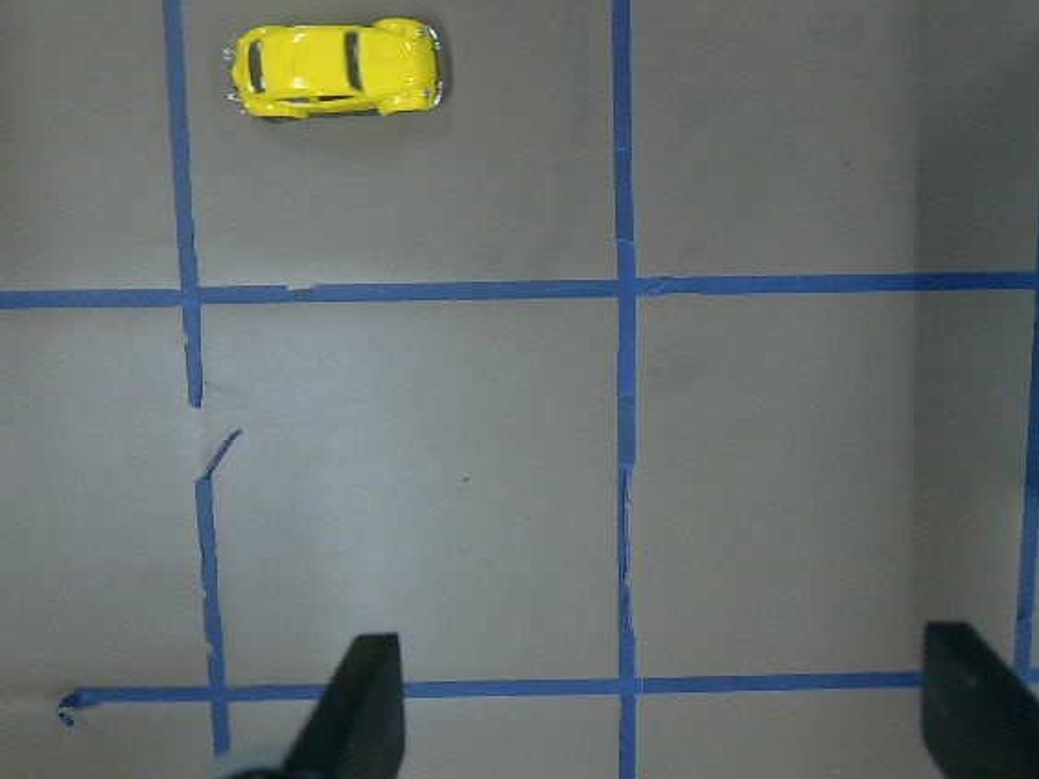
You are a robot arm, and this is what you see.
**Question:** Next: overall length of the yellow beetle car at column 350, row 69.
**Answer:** 10.7 centimetres.

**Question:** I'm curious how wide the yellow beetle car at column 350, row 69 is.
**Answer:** Looks like 4.3 centimetres.

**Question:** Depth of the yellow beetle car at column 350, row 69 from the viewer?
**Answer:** Looks like 43.5 centimetres.

